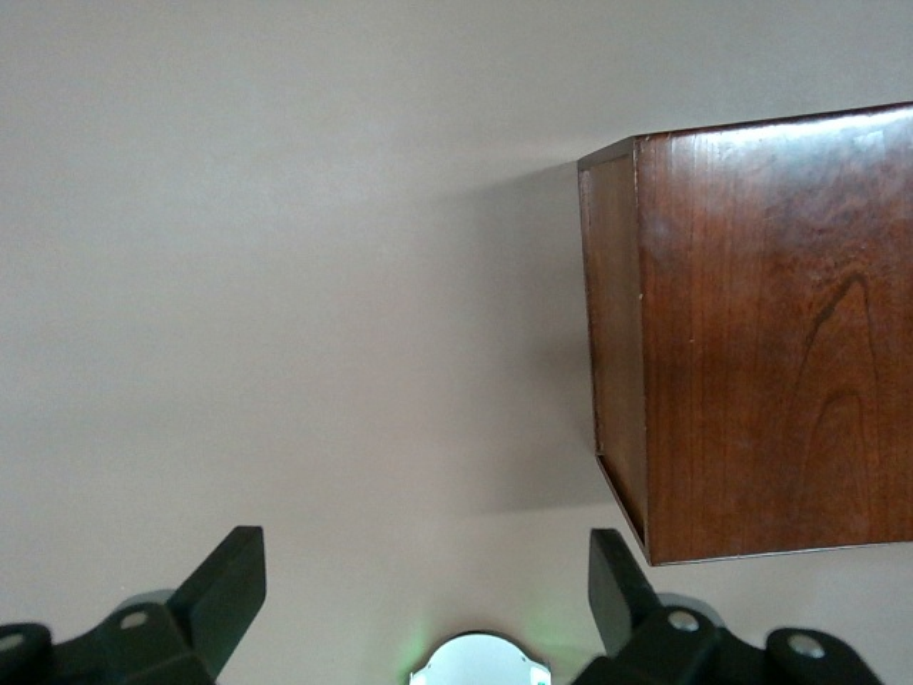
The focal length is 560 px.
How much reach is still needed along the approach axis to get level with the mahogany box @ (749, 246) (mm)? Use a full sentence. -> Moving straight along its axis, the tool tip reaches the level of the mahogany box @ (749, 246) after 246 millimetres.
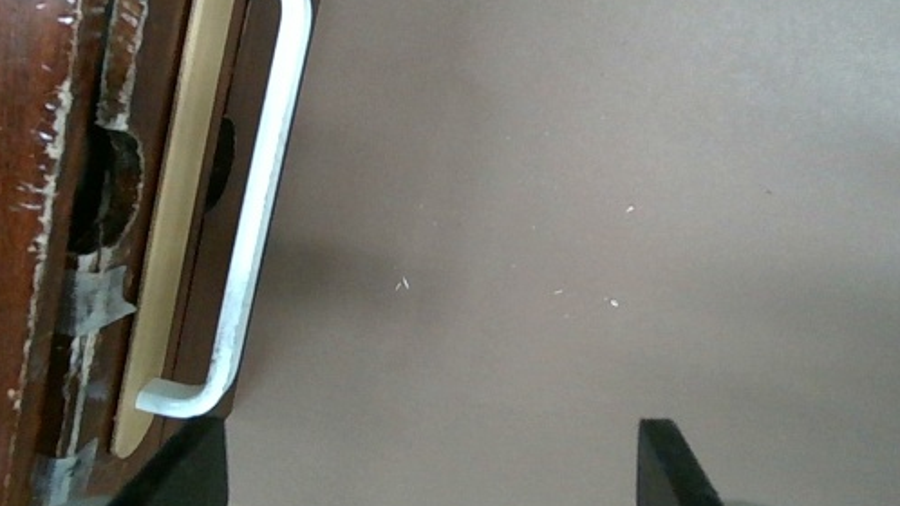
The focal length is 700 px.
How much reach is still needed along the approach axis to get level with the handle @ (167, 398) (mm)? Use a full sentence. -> Moving straight along its axis, the tool tip reaches the level of the handle @ (167, 398) after 84 millimetres.
